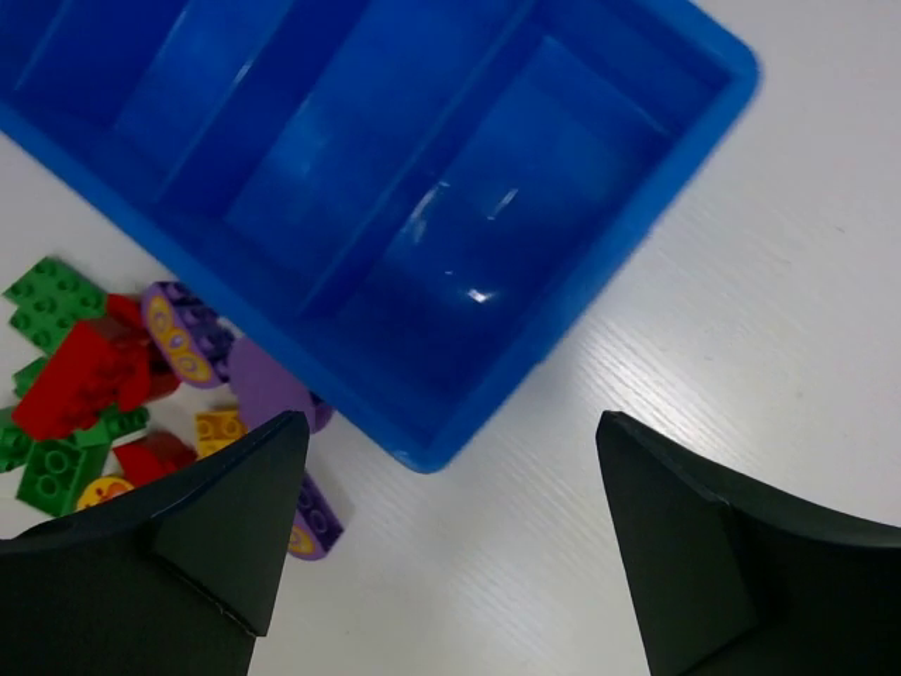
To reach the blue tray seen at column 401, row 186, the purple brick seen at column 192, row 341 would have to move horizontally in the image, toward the right.
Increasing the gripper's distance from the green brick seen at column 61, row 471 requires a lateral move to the right.
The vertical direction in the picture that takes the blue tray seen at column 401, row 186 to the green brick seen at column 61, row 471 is down.
